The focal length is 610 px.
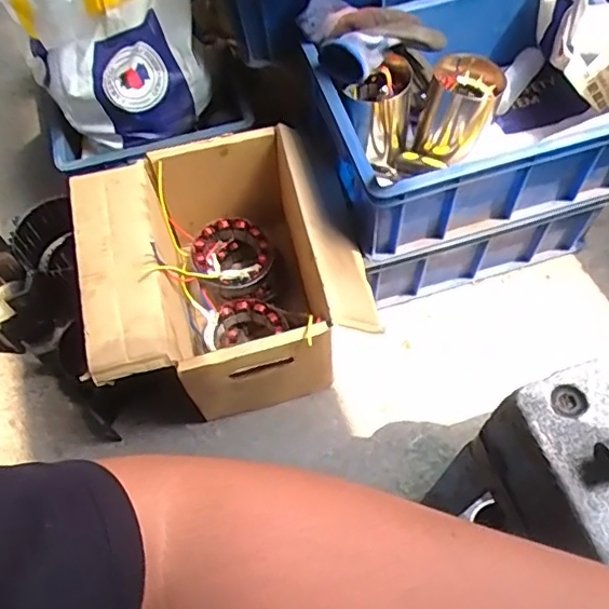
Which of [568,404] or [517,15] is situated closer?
[568,404]

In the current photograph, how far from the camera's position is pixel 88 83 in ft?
2.761

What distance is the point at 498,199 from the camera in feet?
2.531

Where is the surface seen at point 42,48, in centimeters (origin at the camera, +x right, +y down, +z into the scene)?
(-32.3, -31.7, 75.4)

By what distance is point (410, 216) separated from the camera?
2.374 feet

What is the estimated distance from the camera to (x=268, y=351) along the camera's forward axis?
26.92 inches

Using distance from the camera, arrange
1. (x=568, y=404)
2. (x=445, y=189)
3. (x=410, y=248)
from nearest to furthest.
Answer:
1. (x=568, y=404)
2. (x=445, y=189)
3. (x=410, y=248)

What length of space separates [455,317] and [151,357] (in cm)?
47.0

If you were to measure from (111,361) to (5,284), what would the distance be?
376mm

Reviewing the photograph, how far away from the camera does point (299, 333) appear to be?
0.678m

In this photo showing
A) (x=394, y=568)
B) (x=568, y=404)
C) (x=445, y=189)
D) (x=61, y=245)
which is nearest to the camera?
(x=394, y=568)

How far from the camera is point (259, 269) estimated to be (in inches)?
33.55

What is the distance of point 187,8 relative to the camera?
2.491 feet

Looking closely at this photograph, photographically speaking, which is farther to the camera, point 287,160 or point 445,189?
point 287,160

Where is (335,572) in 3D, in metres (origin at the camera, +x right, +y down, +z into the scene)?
(0.012, 0.102, 0.232)

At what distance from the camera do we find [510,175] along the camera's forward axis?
2.354ft

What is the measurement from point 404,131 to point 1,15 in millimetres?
780

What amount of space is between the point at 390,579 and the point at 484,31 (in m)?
0.837

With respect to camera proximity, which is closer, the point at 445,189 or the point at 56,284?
the point at 445,189

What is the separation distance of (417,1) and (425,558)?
0.777 m

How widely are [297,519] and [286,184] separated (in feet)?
2.011

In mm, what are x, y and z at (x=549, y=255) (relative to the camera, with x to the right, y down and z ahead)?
(372, -75, 930)

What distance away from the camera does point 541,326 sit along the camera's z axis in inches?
35.82
